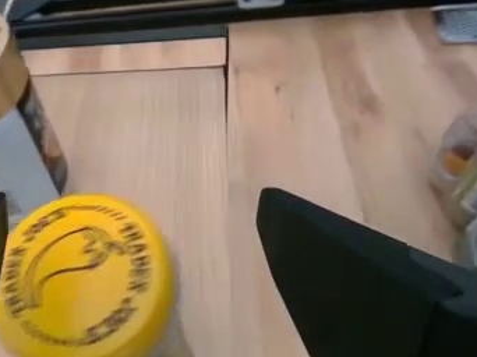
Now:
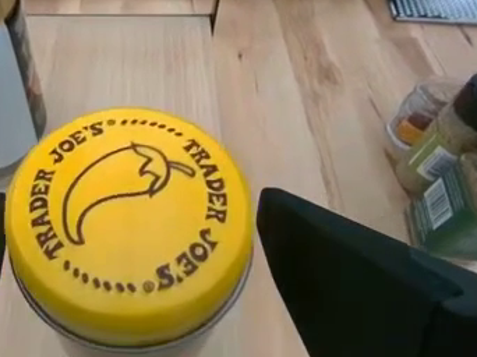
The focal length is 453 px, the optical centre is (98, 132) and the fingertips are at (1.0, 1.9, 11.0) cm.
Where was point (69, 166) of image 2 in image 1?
[36, 245]
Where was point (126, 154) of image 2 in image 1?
[78, 235]
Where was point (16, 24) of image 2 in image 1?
[27, 105]
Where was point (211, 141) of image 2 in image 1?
[146, 222]
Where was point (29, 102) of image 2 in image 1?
[47, 165]
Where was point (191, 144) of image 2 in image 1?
[126, 227]
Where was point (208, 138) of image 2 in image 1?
[146, 224]
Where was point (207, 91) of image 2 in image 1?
[216, 141]
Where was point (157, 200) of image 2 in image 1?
[94, 274]
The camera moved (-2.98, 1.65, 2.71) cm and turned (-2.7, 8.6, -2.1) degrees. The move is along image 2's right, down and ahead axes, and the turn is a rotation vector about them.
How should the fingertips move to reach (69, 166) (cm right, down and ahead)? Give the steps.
In image 1: (36, 245)
Lens distortion: small
With the camera's turn undone = (36, 245) rotated by (2.7, -8.6, 2.1) degrees = (-38, 222)
Disparity in x = -38 - 69 = -107 px
Pixels from centre = -38 - 98 = -136 px
Depth = (focal length × move right - pixels from centre × move ahead) / disparity = (453 × (-2.98) - (-136) × 2.71) / (-107) = (-1349.94 - (-368.56)) / (-107) = -981.38 / (-107) = 9.2 cm
Right of the camera = (x - centre x) × depth / focal length = (69 - 98) × 9.2 / 453 = -0.6 cm
Down from the camera = (y - centre y) × depth / focal length = (166 - 132) × 9.2 / 453 = 0.7 cm
Offset = (right, down, depth) - fingertips = (-0.6, 0.7, 9.2) - (1.0, 1.9, 11.0) = (-1.6, -1.2, -1.8) cm
Between the fingers? maybe
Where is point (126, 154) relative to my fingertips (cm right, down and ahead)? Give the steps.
In image 1: (78, 235)
Lens distortion: small
With the camera's turn undone = (78, 235) rotated by (2.7, -8.6, 2.1) degrees = (6, 212)
Disparity in x = 6 - 126 = -120 px
Pixels from centre = 6 - 98 = -92 px
Depth = (focal length × move right - pixels from centre × move ahead) / disparity = (453 × (-2.98) - (-92) × 2.71) / (-120) = (-1349.94 - (-249.32)) / (-120) = -1100.62 / (-120) = 9.2 cm
Right of the camera = (x - centre x) × depth / focal length = (126 - 98) × 9.2 / 453 = 0.6 cm
Down from the camera = (y - centre y) × depth / focal length = (154 - 132) × 9.2 / 453 = 0.4 cm
Offset = (right, down, depth) - fingertips = (0.6, 0.4, 9.2) - (1.0, 1.9, 11.0) = (-0.4, -1.5, -1.8) cm
Between the fingers? no
